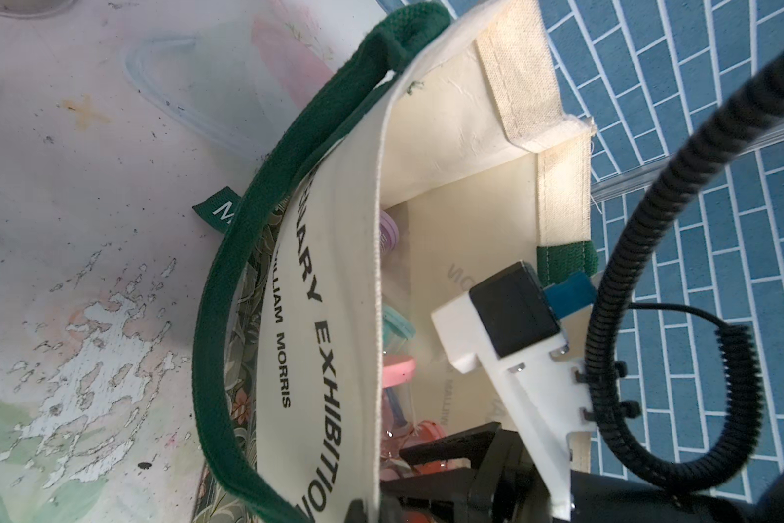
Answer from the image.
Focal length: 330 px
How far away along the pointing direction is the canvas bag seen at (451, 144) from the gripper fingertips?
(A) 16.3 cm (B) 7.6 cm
(A) 16.3 cm
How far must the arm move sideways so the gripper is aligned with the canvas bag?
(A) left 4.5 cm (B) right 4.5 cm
(B) right 4.5 cm
